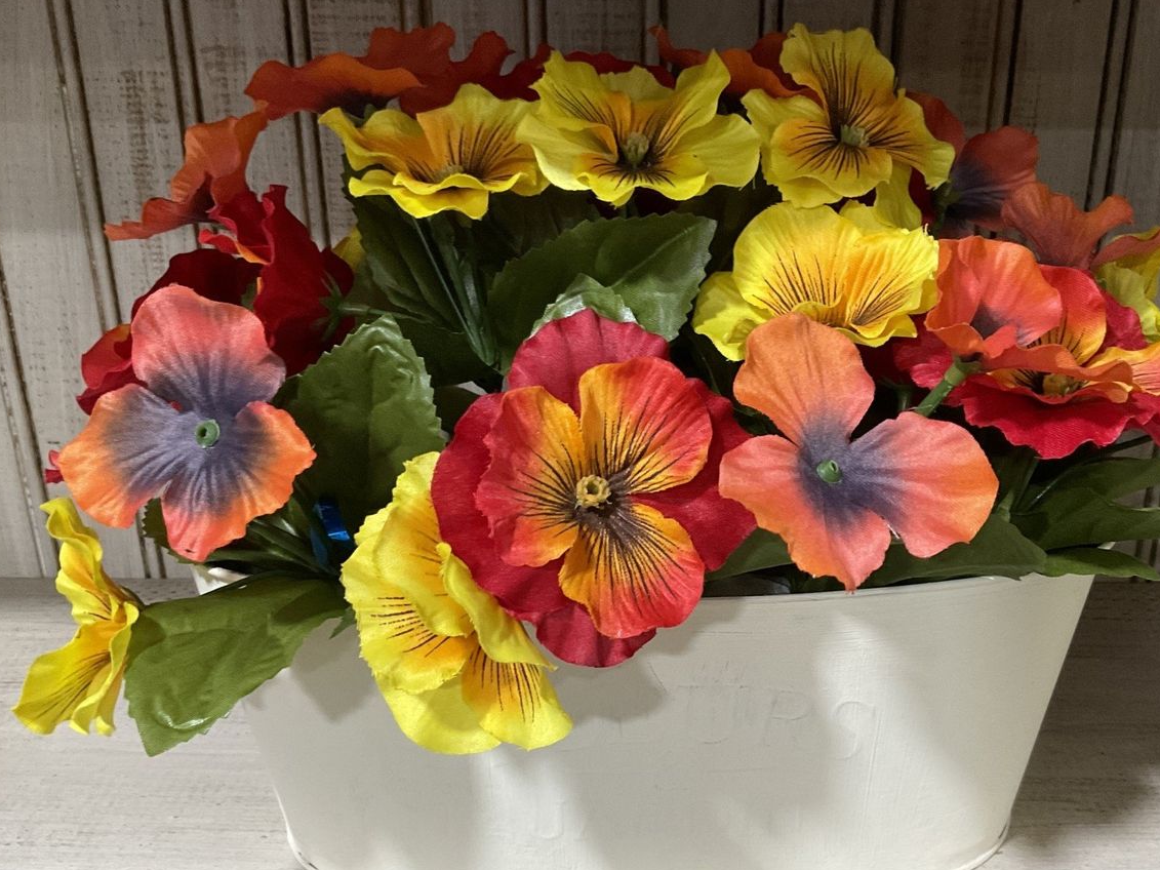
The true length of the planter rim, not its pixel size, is 25 centimeters.
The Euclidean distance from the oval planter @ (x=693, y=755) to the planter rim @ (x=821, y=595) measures 7 centimeters.
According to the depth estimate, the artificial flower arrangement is 50 centimeters from the camera.
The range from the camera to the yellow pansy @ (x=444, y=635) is 52 centimeters.
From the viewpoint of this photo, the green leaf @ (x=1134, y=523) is 56 centimeters away.
